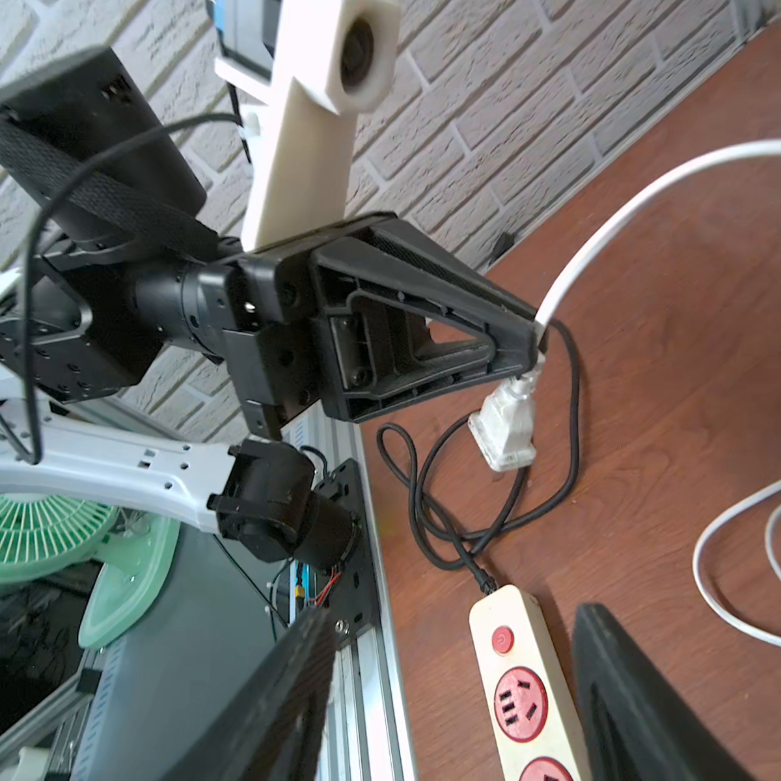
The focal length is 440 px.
Suppose both were swapped for identical balls at the same spots. Which ball would appear tinier, the plug at 504,427 or the power strip at 517,682?
A: the plug
B: the power strip
B
In a top-bottom mirrored copy of this photo, which side shows the power strip at 517,682, right or left?
A: left
B: right
B
A horizontal line sweeps up the photo from the bottom edge. Which of the power strip at 517,682 or the plug at 504,427 does it touch first?
A: the power strip
B: the plug
A
If someone said the power strip at 517,682 is nearer the camera than the plug at 504,427, would they be right or wrong?
A: wrong
B: right
A
